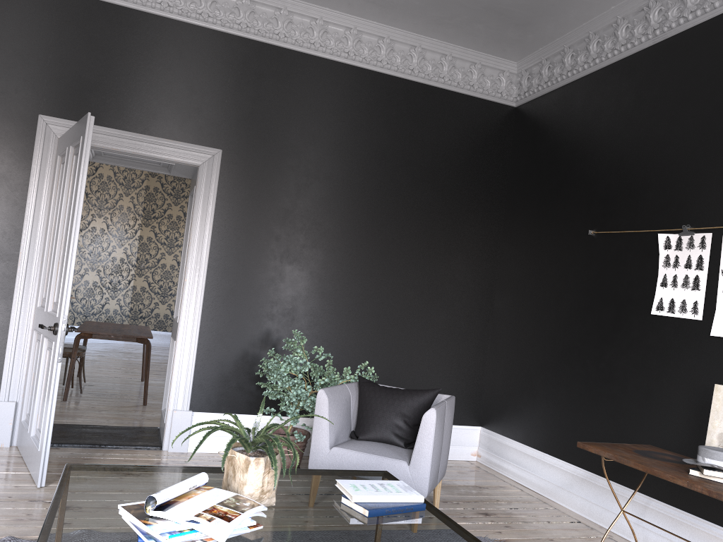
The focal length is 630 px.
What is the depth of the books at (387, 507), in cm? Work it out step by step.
Opposite edges: (341, 502), (424, 510)
True size ~ 33.3 cm
Size in pixels = sqrt((424 - 341)**2 + (510 - 502)**2) = 83 px
Depth = focal length * true size / size in pixels = 630 * 33.3 / 83 = 252.8 cm
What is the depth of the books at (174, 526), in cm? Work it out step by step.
Opposite edges: (117, 506), (255, 529)
True size ~ 44.2 cm
Size in pixels = sqrt((255 - 117)**2 + (529 - 506)**2) = 140 px
Depth = focal length * true size / size in pixels = 630 * 44.2 / 140 = 198.9 cm
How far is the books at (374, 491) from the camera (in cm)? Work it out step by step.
Opposite edges: (340, 491), (418, 492)
True size ~ 31.8 cm
Size in pixels = sqrt((418 - 340)**2 + (492 - 491)**2) = 78 px
Depth = focal length * true size / size in pixels = 630 * 31.8 / 78 = 256.8 cm
